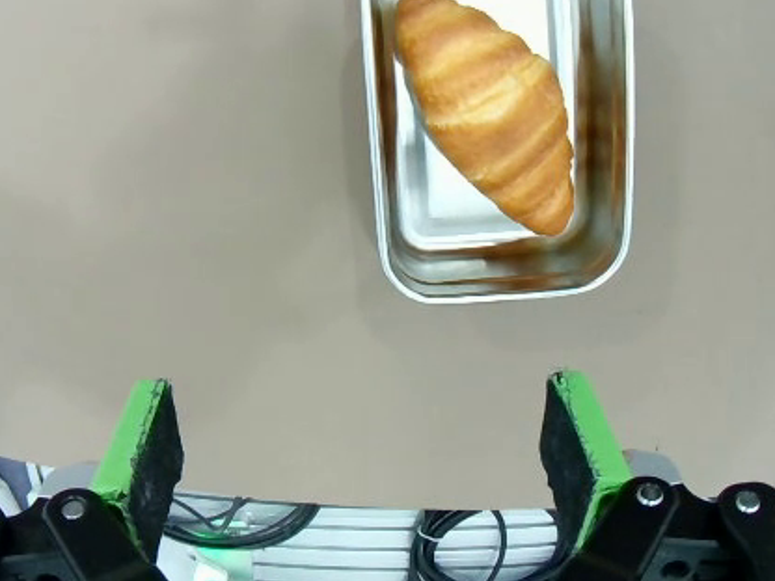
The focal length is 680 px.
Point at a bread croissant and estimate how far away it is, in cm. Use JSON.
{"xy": [490, 95], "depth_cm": 30.8}
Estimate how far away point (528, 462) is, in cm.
41.8
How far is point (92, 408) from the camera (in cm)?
42.3
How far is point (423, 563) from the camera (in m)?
0.591
